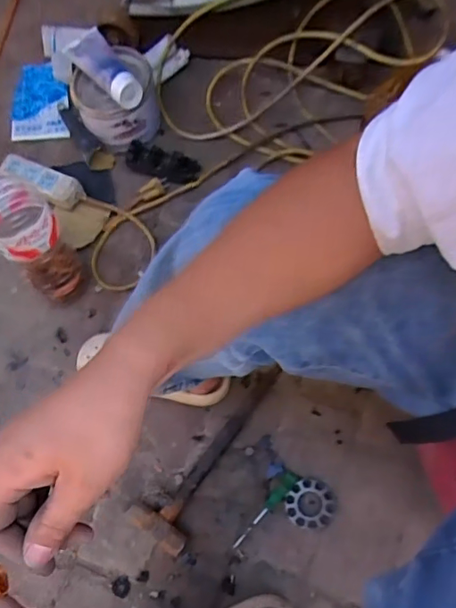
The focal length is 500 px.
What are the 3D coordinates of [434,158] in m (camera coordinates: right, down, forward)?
(0.101, -0.068, 0.277)

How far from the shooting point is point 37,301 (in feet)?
2.95

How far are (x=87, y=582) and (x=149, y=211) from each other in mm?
645

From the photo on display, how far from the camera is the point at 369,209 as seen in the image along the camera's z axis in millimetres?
342

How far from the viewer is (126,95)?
91.9cm

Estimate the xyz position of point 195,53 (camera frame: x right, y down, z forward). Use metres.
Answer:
(-0.066, -0.456, 1.059)

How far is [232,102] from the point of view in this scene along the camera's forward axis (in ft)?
3.41

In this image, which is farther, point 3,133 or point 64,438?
point 3,133

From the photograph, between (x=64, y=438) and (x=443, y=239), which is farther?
(x=443, y=239)

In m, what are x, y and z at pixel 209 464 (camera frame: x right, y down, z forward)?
(-0.030, 0.255, 0.762)

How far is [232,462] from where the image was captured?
0.79 metres

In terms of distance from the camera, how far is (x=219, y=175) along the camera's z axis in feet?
3.15

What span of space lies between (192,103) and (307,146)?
0.27 metres

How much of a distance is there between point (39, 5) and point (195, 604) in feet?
4.24

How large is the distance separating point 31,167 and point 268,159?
43.9cm

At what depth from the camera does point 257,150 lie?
1002 millimetres

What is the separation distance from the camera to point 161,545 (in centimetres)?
70.0

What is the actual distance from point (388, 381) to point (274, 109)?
0.69 meters

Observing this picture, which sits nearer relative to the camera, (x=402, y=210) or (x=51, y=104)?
(x=402, y=210)

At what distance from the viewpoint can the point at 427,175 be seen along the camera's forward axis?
283 mm

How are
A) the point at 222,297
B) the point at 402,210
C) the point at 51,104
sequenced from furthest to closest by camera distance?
the point at 51,104 > the point at 402,210 > the point at 222,297

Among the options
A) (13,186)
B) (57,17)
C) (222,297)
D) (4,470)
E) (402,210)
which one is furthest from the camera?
(57,17)

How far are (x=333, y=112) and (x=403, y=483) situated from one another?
0.70 metres
